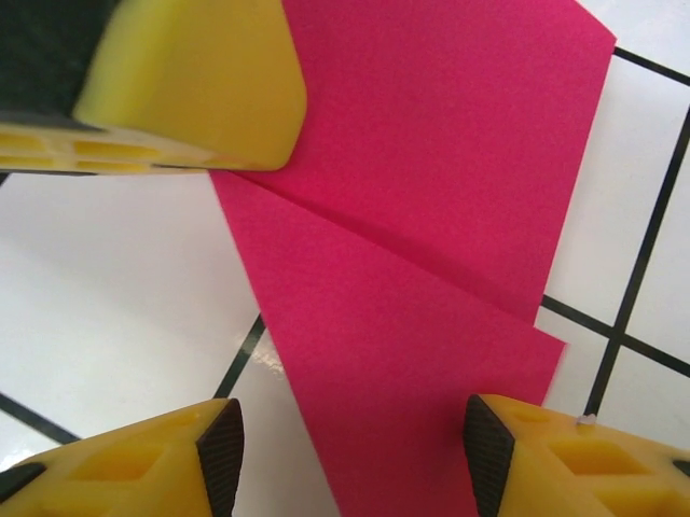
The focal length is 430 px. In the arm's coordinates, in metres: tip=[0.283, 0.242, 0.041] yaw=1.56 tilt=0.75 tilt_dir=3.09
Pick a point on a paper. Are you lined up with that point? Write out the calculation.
Paper: at (386, 347)
Spot straight below the gripper: (350, 413)
Gap right in the picture ~ 0.011 m
Gap up in the picture ~ 0.017 m
Picture right, in the arm's axes = (cos(yaw), sin(yaw)) = (cos(1.56), sin(1.56)) = (0.011, 1.000)
Picture up, in the arm's axes = (-sin(yaw), cos(yaw)) = (-1.000, 0.011)
Move = gap right * picture right + gap up * picture up = 0.011 * (0.011, 1.000) + 0.017 * (-1.000, 0.011) = (-0.017, 0.011) m
Target = tip + move = (0.283, 0.242) + (-0.017, 0.011) = (0.266, 0.253) m
Distance to move = sqrt((-0.017)**2 + 0.011**2) = 0.02025 m
Lined up (within 0.02 m)? 0.02025 >= 0.02, so no
